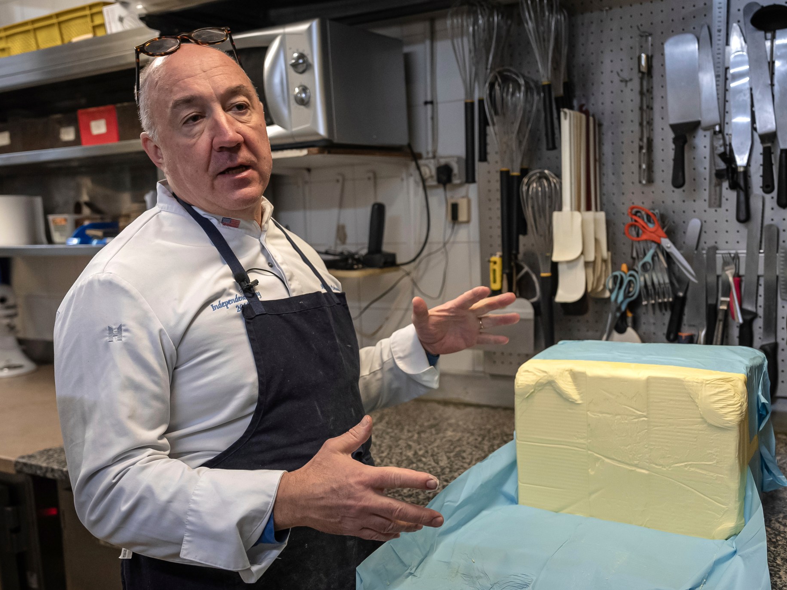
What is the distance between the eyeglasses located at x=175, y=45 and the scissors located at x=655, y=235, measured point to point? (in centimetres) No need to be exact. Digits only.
107

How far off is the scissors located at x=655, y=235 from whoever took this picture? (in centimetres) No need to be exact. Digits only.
180

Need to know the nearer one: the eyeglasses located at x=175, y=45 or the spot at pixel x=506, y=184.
eyeglasses located at x=175, y=45

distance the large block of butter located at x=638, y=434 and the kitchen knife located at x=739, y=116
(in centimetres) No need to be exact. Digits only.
85

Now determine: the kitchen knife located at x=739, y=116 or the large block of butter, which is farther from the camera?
kitchen knife

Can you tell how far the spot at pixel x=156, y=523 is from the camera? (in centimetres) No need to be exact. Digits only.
99

